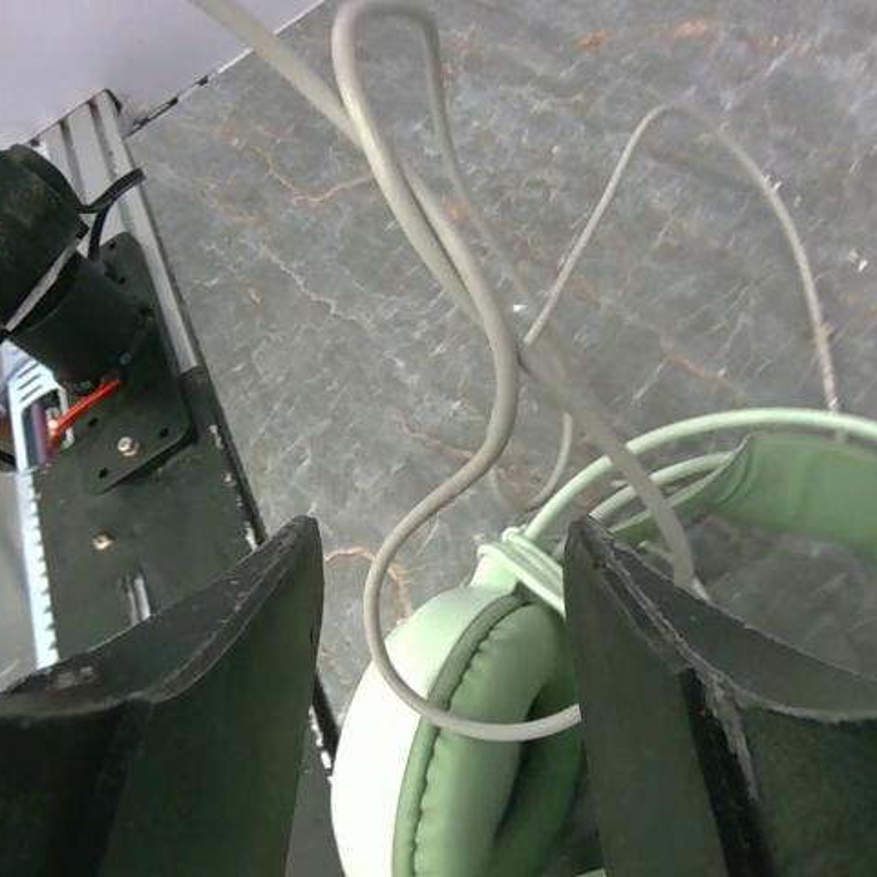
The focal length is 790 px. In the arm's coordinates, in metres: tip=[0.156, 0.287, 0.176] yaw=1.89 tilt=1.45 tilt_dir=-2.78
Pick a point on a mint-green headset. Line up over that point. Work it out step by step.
Mint-green headset: at (452, 803)
Where the gripper would land: (609, 716)
Error right in the image ≈ -0.027 m
Error up in the image ≈ -0.037 m
Image right, in the arm's axes = (cos(yaw), sin(yaw)) = (cos(1.89), sin(1.89)) = (-0.314, 0.949)
Image up, in the arm's axes = (-sin(yaw), cos(yaw)) = (-0.949, -0.314)
Move = error right × image right + error up × image up = -0.027 × (-0.314, 0.949) + (-0.037) × (-0.949, -0.314) = (0.044, -0.014) m
Target = tip + move = (0.156, 0.287) + (0.044, -0.014) = (0.200, 0.273) m
Length of the move = √(0.044² + (-0.014)²) = 0.046 m
Lined up already (within 0.02 m)? 0.046 ≥ 0.02, so no
